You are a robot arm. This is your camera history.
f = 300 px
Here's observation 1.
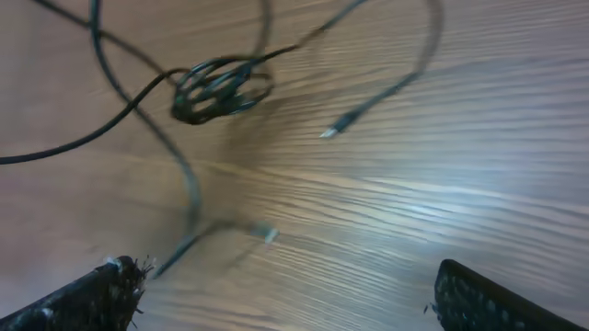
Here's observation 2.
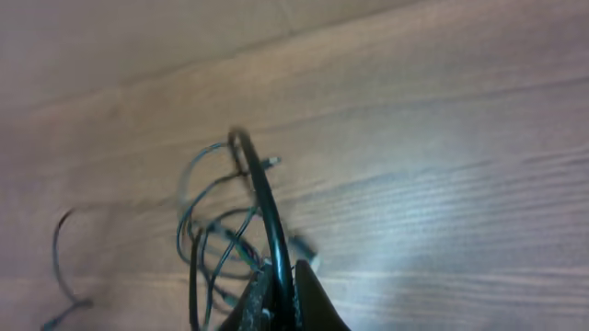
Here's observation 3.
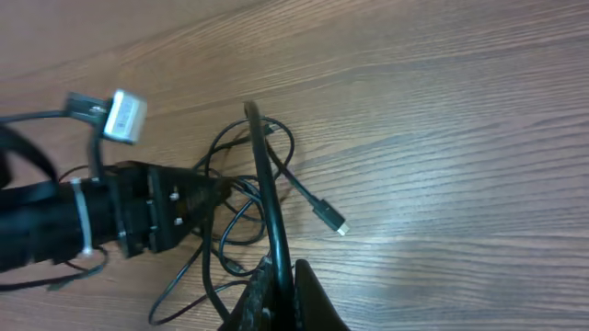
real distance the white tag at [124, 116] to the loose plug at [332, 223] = 251 millimetres
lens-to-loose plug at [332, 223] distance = 367 millimetres
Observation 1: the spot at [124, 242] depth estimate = 464 millimetres
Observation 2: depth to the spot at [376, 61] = 433 millimetres
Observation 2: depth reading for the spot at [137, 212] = 497 millimetres
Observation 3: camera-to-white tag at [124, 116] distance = 240 millimetres
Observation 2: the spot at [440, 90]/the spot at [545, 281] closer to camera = The spot at [545, 281]
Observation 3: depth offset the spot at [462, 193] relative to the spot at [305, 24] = -119 millimetres
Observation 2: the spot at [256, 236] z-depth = 414 millimetres
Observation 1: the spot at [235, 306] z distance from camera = 350 millimetres
